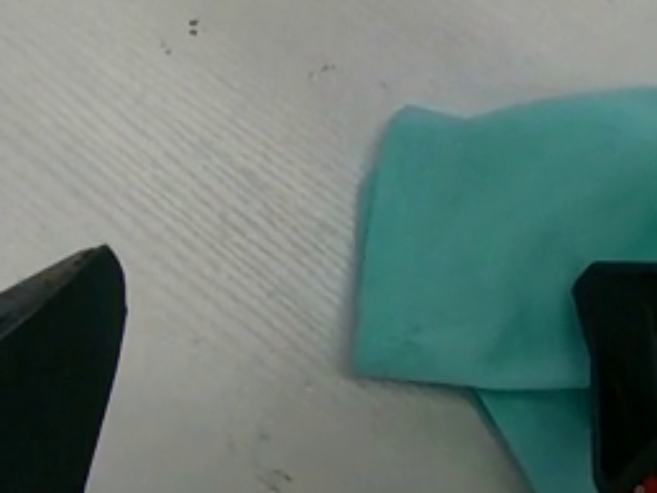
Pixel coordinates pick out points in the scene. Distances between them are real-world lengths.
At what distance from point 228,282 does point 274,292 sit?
0.014 metres

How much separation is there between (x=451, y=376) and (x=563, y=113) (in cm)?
8.5

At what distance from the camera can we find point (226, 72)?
30.6 centimetres

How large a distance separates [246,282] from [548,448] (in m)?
0.103

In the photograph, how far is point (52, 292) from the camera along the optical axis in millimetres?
129

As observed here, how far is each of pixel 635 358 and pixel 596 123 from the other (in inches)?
3.06

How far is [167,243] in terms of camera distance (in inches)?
11.75

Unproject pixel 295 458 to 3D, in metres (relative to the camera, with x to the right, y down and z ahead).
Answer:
(-0.009, 0.060, 0.298)

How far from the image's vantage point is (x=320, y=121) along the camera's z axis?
0.309 meters

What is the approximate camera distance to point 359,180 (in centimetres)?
30.9

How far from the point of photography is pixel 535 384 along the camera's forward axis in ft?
0.951

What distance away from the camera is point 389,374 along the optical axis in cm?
29.6

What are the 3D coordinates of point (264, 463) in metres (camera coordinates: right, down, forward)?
(-0.017, 0.061, 0.297)

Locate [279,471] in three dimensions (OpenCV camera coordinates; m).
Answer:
(-0.013, 0.064, 0.297)

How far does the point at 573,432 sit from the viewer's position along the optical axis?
0.303m

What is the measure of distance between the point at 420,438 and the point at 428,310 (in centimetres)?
3.8

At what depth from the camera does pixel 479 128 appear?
296mm

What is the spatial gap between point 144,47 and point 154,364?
0.093m
